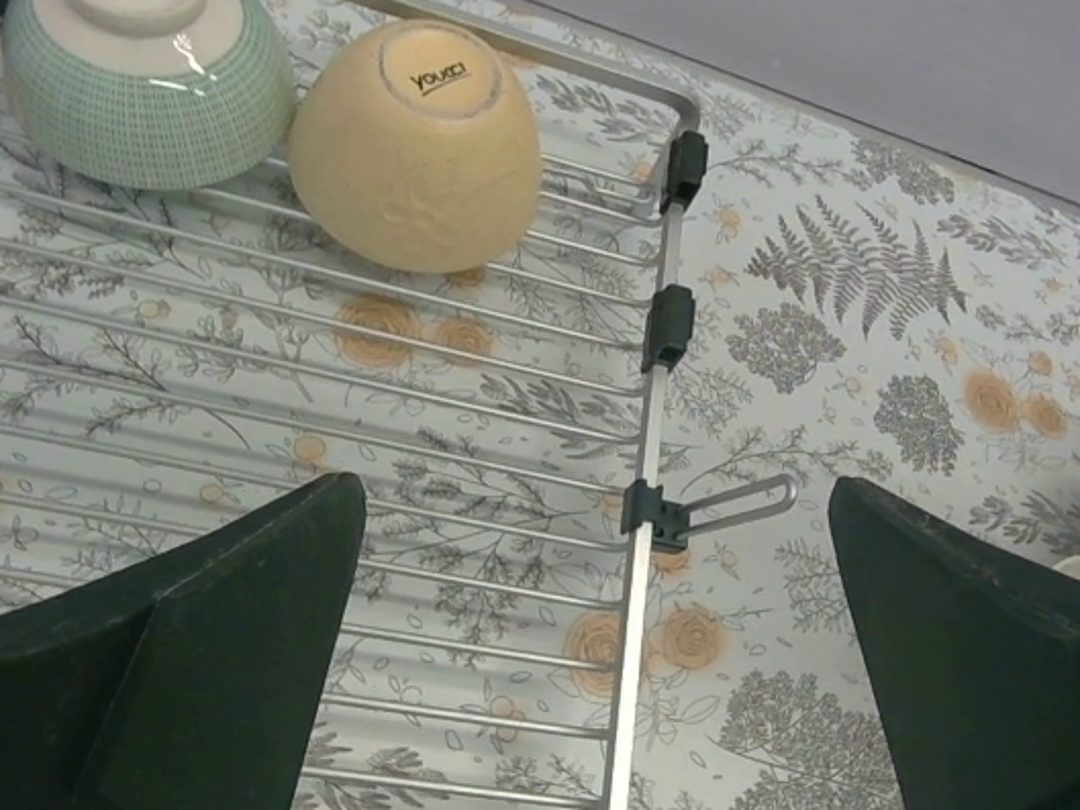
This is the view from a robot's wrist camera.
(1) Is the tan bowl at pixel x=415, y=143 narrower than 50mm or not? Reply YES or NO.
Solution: NO
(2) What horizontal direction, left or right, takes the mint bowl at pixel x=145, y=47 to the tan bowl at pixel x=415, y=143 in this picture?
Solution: right
